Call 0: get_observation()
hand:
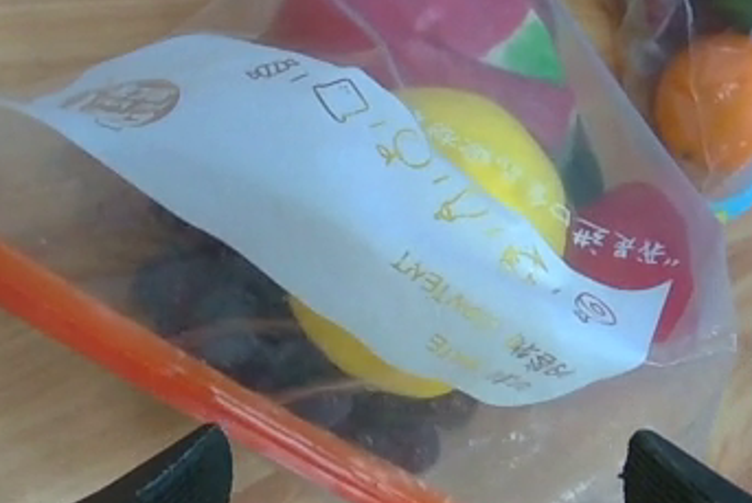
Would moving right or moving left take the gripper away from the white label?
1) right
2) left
1
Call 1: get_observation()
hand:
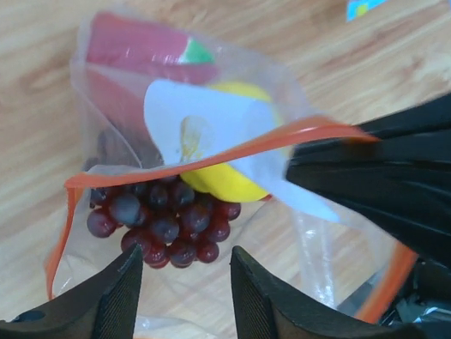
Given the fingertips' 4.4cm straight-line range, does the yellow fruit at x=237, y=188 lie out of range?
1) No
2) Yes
2
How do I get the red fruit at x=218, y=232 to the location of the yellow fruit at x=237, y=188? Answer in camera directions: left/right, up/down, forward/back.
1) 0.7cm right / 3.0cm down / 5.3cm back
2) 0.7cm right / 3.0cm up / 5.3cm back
2
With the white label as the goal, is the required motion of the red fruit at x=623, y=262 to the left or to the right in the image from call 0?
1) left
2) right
1
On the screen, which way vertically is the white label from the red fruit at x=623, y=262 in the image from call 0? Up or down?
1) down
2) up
2
